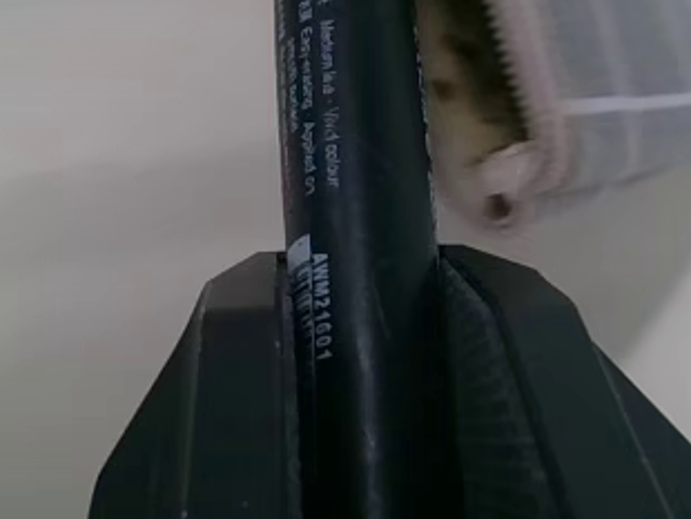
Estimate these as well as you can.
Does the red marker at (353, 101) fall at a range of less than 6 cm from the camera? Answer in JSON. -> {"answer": false}
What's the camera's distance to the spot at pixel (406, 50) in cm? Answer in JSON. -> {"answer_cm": 10.2}
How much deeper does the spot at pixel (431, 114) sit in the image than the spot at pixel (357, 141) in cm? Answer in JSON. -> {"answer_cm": 2.5}
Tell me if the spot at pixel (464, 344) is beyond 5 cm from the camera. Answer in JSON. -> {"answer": true}
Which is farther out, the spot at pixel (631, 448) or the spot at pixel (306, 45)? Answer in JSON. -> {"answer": "spot at pixel (306, 45)"}
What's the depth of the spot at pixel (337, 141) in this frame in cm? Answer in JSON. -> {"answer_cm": 9.5}
